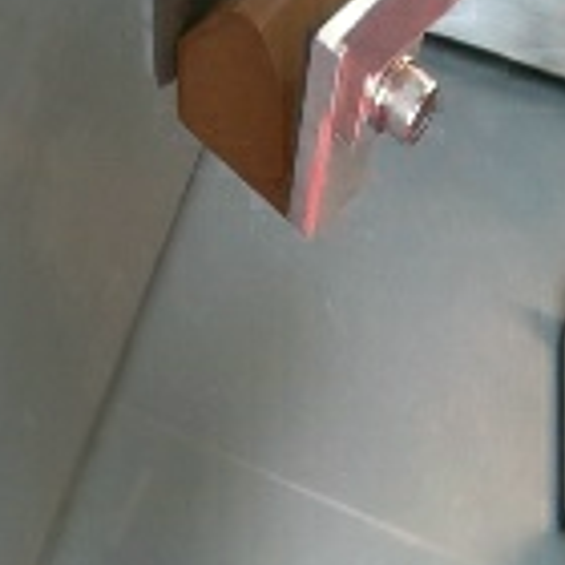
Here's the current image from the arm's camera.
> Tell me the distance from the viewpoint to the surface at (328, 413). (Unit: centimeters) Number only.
30.7
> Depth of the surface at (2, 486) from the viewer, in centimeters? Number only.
23.9
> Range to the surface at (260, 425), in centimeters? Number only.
29.9
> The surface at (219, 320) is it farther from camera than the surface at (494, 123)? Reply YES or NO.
NO
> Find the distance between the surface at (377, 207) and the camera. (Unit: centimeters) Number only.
36.5
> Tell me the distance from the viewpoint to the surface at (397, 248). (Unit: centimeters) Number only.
35.5
